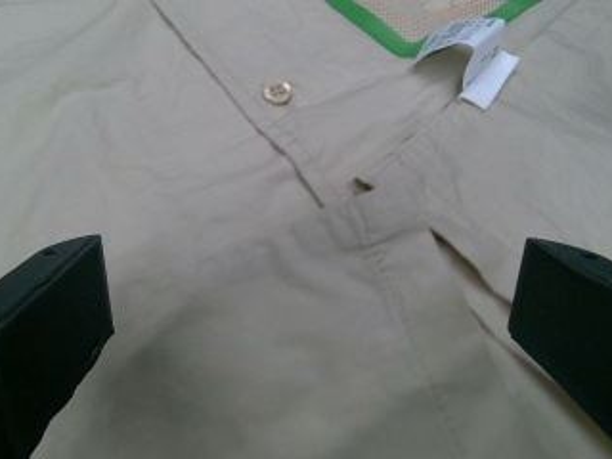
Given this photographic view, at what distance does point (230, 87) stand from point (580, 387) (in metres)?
0.133

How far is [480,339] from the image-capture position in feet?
0.373

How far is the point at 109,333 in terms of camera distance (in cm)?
8.1

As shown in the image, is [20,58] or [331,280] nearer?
[331,280]

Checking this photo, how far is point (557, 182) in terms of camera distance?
13.9cm

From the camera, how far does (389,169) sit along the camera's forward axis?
0.134 meters

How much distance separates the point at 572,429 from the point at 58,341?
11.6 cm

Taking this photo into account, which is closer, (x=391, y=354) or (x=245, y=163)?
(x=391, y=354)

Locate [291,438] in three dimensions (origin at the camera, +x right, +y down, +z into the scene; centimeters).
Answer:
(-0.4, 5.0, 9.9)

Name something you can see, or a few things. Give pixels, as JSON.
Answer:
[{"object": "white label", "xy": [469, 58]}]

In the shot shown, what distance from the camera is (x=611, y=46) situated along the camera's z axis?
0.171m

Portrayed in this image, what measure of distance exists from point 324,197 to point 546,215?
6.8cm

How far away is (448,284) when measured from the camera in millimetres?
119

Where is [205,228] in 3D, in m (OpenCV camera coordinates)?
(-0.030, 0.000, 0.123)

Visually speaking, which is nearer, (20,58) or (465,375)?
(465,375)

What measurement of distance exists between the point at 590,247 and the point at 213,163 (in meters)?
0.117

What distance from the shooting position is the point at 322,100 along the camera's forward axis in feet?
0.494

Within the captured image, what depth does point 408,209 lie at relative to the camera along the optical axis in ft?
0.420
